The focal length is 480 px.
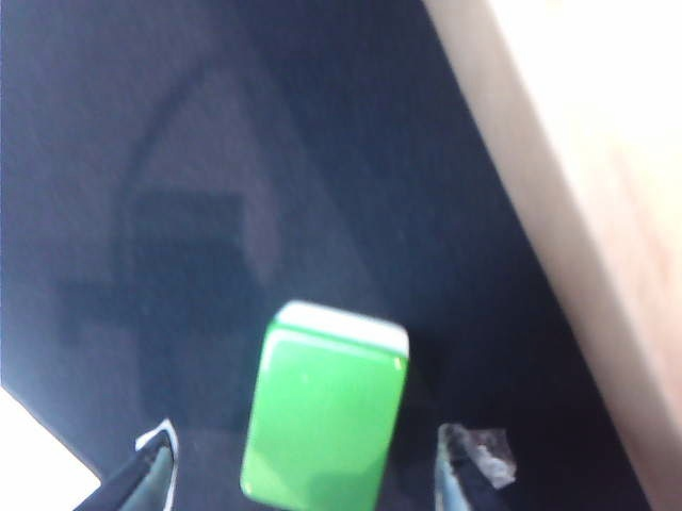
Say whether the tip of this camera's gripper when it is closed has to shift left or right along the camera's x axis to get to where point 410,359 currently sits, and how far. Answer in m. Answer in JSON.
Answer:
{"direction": "right", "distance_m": 0.025}

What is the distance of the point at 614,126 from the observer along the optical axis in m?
0.11

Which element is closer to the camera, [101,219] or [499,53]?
[499,53]

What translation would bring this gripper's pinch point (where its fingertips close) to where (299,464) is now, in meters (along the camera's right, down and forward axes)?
(-0.002, 0.010, 0.017)

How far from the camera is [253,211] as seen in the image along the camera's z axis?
0.412ft

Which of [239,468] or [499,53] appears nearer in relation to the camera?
[499,53]

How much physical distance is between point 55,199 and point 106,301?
31mm

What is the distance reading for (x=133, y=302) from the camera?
13.6cm

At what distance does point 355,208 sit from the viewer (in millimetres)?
122

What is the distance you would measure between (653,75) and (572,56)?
0.059ft

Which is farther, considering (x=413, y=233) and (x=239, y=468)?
(x=239, y=468)

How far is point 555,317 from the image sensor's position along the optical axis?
0.396 ft

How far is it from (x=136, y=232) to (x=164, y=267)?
0.01 meters

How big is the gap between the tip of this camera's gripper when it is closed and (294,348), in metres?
0.02

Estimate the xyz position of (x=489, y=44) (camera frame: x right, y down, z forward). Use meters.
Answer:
(0.031, -0.048, 0.109)

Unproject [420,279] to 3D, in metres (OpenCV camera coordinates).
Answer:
(0.018, 0.006, 0.123)

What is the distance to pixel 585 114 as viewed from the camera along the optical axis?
0.11 m

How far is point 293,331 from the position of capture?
107 millimetres

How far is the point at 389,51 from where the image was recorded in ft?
0.37

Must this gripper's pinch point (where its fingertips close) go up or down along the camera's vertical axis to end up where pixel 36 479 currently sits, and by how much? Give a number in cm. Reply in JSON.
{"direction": "down", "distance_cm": 3.3}

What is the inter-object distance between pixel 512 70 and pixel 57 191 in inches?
4.74

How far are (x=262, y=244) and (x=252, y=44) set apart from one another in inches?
1.93

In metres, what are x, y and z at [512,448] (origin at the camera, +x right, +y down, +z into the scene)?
(0.043, 0.051, 0.129)

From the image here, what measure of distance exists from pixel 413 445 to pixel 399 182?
2.81 inches

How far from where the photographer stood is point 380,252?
123mm
